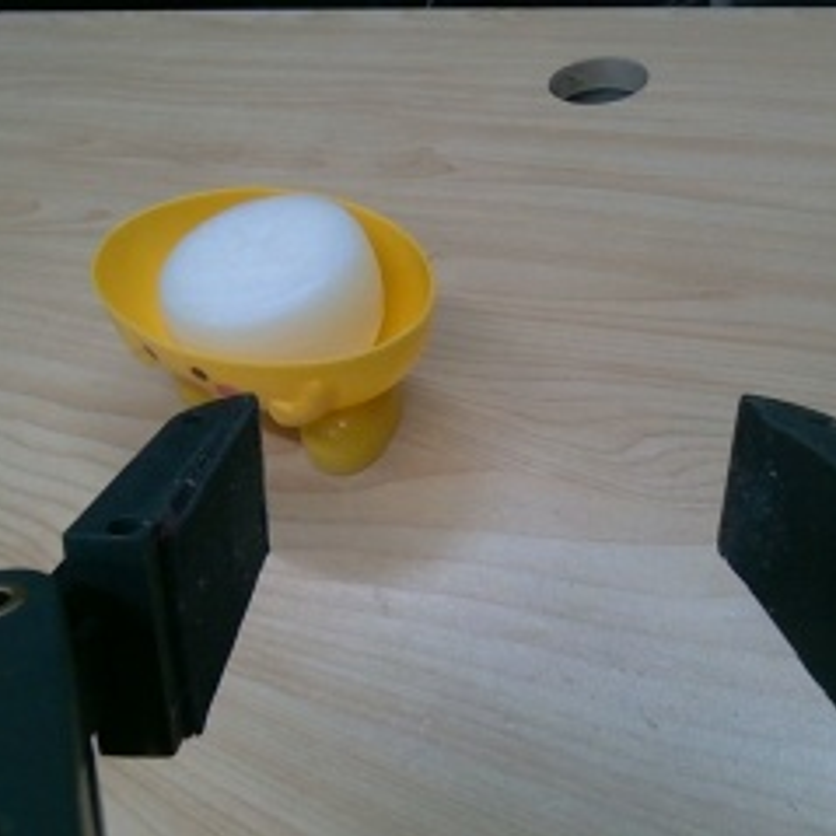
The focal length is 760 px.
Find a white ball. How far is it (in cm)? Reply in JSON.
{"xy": [271, 278], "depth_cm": 21.6}
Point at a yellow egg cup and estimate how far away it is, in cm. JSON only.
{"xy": [334, 397], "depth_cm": 21.1}
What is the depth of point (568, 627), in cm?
19.9
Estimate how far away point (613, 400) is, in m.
0.25
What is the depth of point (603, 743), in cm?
17.9
